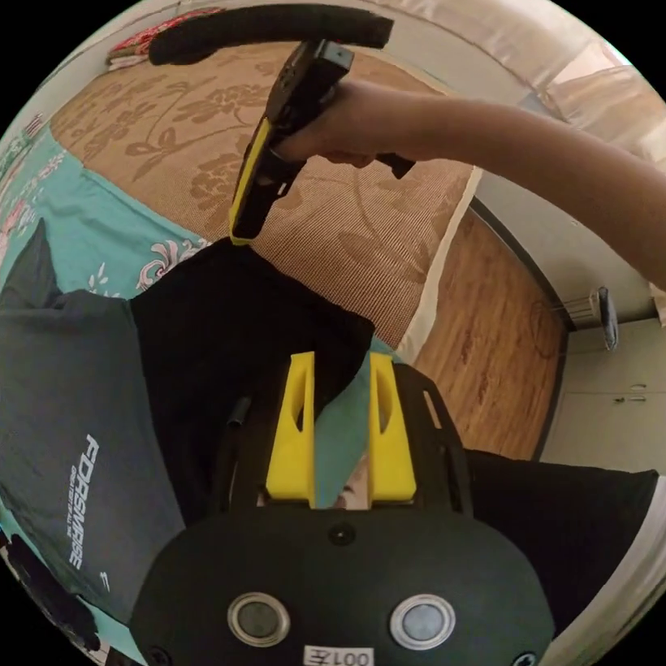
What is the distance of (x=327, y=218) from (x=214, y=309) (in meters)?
0.211

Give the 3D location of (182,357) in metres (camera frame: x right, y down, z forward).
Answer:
(-0.173, 0.024, 0.229)

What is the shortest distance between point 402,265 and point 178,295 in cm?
30.7

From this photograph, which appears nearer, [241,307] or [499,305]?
[241,307]

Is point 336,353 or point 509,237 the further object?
point 509,237

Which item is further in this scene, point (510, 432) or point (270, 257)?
point (510, 432)

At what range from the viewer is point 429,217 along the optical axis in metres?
0.364

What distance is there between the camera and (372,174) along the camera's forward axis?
38.3cm

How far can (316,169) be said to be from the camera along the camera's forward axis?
368 mm

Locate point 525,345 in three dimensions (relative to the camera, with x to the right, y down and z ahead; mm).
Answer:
(1438, 56, 1341)

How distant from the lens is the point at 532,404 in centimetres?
124.4

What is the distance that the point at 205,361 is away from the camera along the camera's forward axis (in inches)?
9.10

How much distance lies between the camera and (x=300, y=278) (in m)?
0.292

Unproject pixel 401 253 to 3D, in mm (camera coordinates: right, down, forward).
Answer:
(101, -121, 325)

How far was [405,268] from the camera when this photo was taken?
1.041 ft

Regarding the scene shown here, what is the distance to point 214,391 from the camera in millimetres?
221

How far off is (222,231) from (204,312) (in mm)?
137

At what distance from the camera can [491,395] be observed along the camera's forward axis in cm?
117.2

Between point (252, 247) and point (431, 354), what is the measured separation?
1086 millimetres

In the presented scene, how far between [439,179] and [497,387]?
132.1cm

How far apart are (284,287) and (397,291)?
0.489 feet
